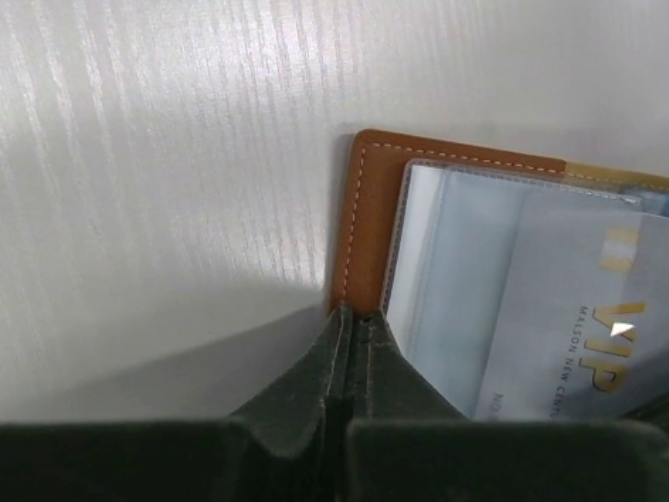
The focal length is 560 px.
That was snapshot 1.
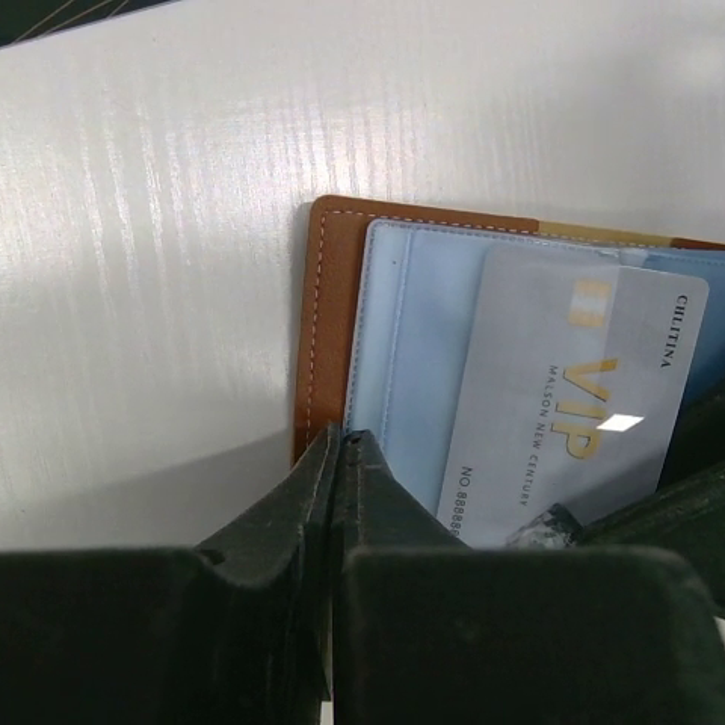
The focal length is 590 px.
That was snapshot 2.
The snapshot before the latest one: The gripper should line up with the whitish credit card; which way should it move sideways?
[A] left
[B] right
[B] right
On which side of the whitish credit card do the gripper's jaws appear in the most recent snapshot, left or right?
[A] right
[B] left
[B] left
